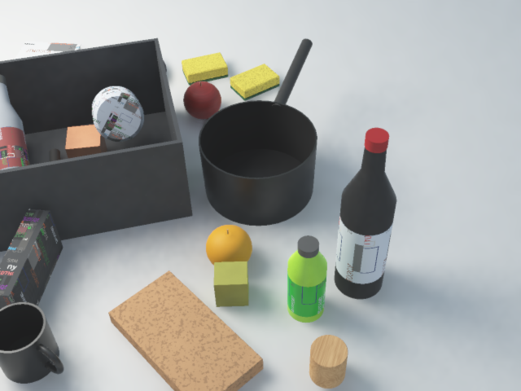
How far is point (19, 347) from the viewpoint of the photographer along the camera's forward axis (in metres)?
1.01

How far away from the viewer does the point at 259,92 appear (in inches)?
55.77

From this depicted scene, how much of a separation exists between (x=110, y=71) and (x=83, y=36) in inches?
13.86

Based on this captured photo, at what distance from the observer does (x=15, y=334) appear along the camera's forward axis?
1008mm

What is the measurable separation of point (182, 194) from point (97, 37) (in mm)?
620

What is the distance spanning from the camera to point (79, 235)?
3.800 feet

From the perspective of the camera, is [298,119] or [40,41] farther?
[40,41]

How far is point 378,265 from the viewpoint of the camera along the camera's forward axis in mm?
1007

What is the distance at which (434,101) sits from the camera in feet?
4.57

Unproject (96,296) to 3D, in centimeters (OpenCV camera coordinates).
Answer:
(-25.7, 15.9, 107.4)

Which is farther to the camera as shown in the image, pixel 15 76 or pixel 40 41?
pixel 40 41

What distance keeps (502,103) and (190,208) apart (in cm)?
67.7

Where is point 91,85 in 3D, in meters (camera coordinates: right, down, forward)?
(-0.320, -0.208, 1.302)

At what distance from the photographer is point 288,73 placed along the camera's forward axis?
49.47 inches

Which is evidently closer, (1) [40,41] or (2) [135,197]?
(2) [135,197]

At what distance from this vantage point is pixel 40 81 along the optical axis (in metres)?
1.27

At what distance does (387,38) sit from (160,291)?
839 millimetres
